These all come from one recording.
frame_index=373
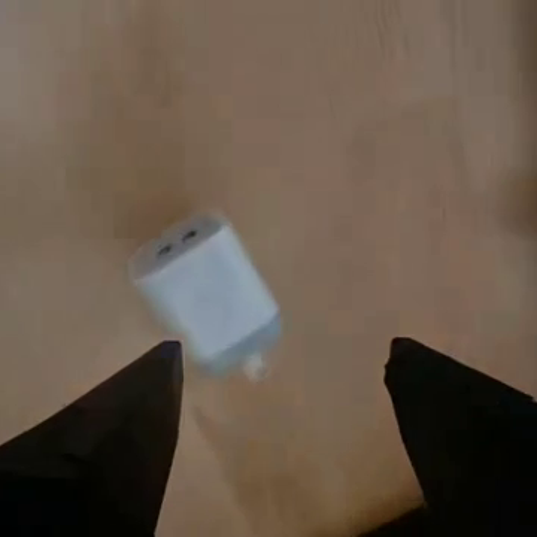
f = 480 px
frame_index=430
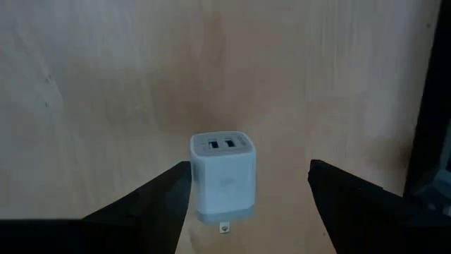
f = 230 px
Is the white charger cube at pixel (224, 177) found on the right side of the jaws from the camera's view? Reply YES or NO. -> NO
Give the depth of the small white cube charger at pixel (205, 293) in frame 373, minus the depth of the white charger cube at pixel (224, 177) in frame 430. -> 2.4 centimeters
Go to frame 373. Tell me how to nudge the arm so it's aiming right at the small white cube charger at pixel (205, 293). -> Left: 1.9 centimeters, up: 0.3 centimeters
